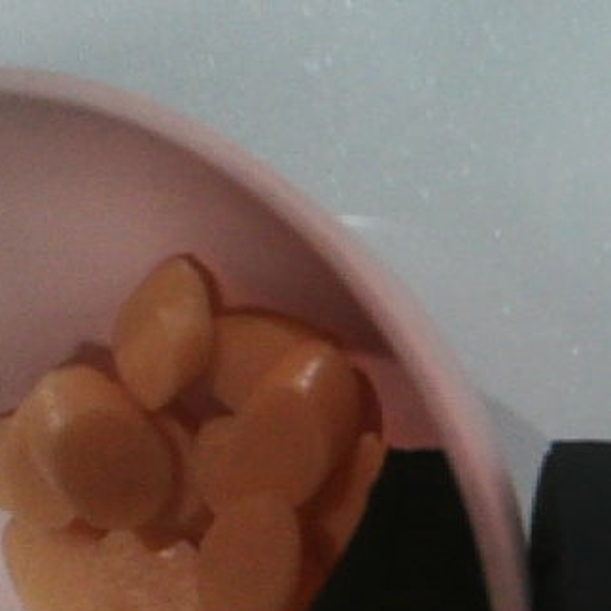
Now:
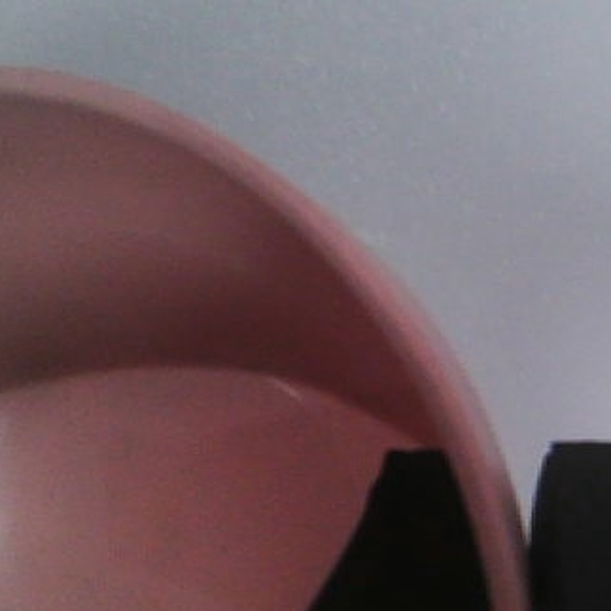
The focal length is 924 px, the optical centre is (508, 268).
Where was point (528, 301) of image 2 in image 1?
[501, 366]
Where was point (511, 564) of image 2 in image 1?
on the gripper
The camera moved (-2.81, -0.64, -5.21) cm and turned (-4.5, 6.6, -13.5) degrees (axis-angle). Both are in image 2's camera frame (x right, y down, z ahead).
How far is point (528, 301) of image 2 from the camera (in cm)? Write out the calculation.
Same point in image 1: (501, 366)
Lens distortion: small
Without the rotation = (501, 366) rotated by (4.5, -6.6, 13.5) degrees = (381, 277)
Parallax in x = 381 - 528 = -147 px
Pixels from centre = 381 - 508 = -127 px
Depth = (focal length * move right - pixels from centre * move ahead) / parallax = (924 * (-2.81) - (-127) * (-5.21)) / (-147) = (-2596.44 - 661.67) / (-147) = -3258.11 / (-147) = 22.2 cm
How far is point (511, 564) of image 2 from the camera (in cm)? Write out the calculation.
Same point in image 1: it moves with the camera, so can't triangulate
Depth ~ 9.7 cm
